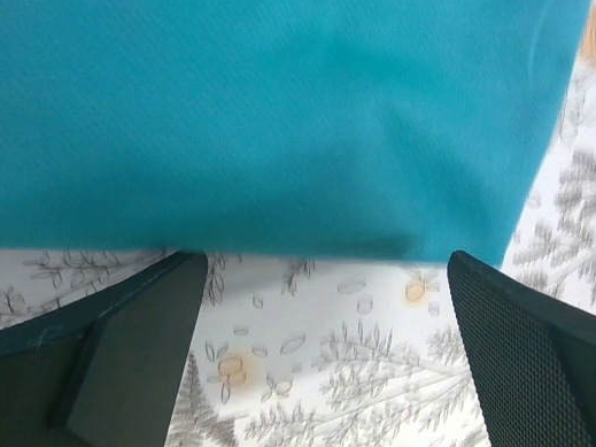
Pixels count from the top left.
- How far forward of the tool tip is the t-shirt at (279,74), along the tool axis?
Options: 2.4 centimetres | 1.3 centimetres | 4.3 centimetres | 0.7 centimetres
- 4.3 centimetres
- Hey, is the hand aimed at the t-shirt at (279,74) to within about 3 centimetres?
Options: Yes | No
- No
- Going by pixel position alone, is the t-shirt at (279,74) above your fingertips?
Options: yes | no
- yes
